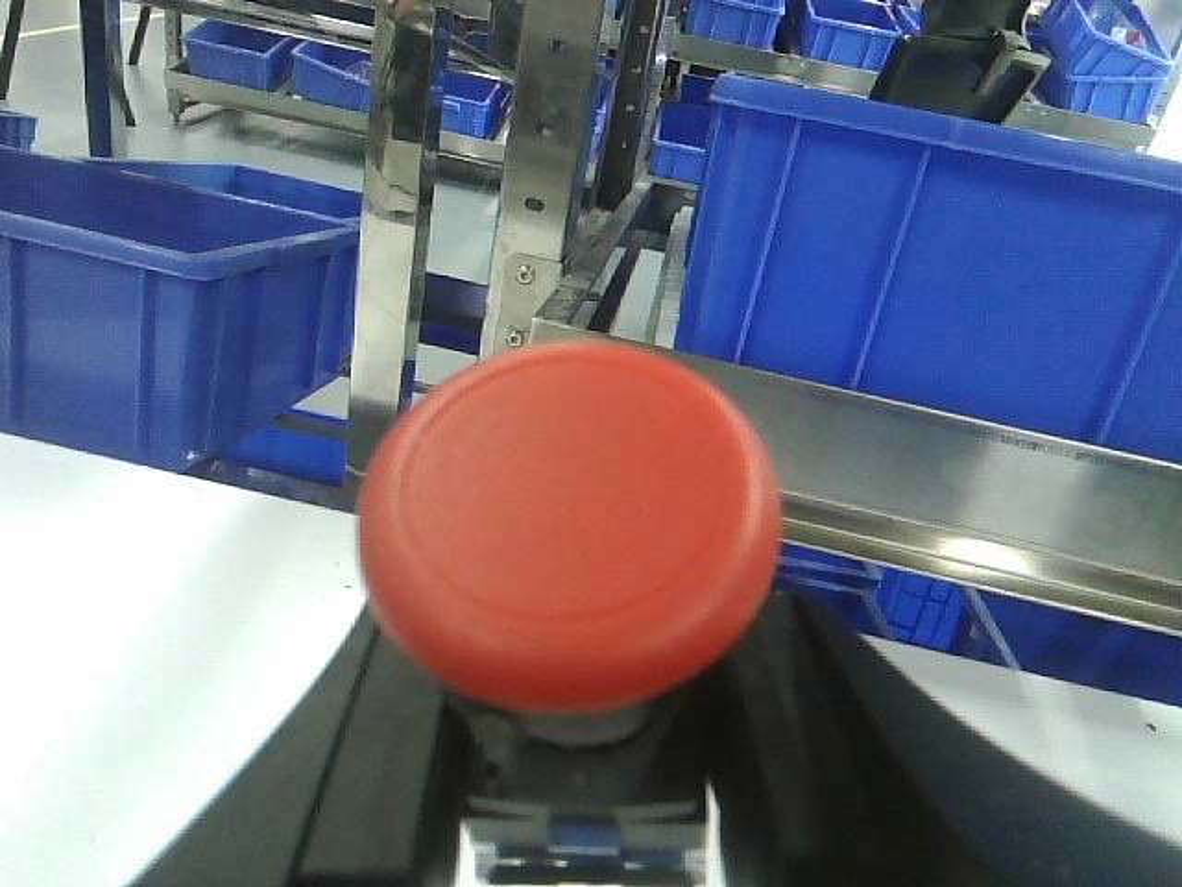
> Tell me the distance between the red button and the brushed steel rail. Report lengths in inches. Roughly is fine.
19
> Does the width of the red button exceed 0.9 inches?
Yes
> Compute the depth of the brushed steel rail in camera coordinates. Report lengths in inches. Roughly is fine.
20
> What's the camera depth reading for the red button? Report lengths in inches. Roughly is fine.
3
